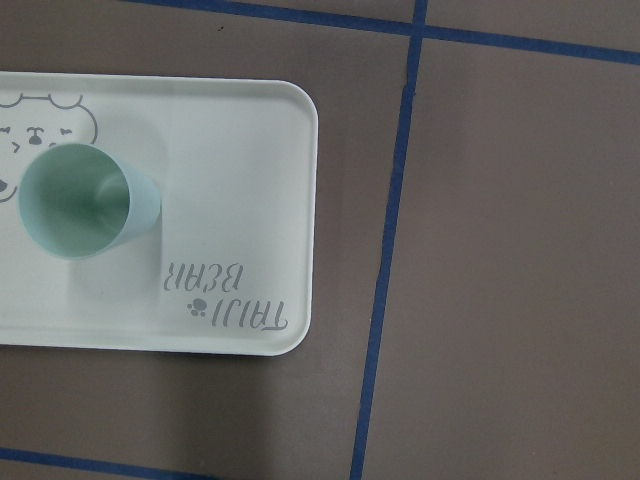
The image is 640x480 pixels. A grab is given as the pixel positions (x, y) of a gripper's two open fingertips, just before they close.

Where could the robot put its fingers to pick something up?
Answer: [[85, 265], [88, 138]]

